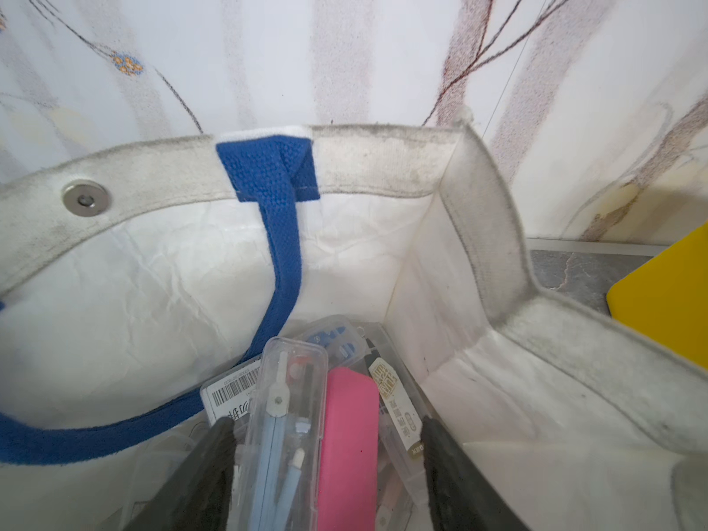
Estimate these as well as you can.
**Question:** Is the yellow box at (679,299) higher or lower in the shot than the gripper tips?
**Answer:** higher

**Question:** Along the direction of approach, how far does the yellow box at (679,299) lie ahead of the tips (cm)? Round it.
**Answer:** 16

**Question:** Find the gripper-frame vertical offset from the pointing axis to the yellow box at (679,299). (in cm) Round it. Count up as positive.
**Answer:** -6

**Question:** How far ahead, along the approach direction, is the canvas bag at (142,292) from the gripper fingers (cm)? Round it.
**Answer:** 7

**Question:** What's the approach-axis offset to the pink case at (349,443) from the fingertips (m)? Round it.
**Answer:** 0.06

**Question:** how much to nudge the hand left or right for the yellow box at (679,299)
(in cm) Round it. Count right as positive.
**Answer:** 31

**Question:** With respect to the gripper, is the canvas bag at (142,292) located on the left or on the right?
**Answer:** left

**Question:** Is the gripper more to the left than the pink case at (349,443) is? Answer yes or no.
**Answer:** yes

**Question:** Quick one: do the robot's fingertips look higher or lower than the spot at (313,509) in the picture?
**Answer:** higher

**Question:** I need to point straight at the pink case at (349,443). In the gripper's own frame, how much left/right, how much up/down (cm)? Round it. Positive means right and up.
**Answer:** [1, -10]

